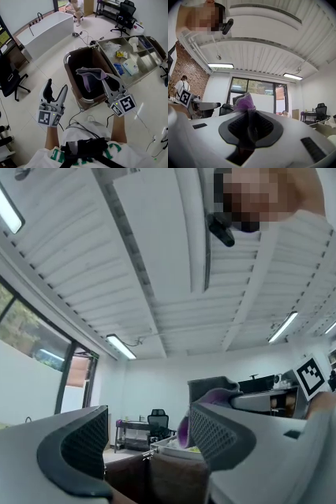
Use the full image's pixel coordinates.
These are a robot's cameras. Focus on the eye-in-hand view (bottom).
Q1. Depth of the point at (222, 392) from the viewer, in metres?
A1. 0.183 m or so.

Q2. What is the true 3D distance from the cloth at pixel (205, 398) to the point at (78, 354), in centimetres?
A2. roughly 355.4 cm

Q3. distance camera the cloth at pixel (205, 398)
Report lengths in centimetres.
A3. It's about 17.3 cm away.

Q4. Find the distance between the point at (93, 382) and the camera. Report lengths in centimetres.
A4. That's 293.2 cm.

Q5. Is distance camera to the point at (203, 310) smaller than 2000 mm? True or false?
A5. false

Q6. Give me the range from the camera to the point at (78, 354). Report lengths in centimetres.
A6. Approximately 268.0 cm.

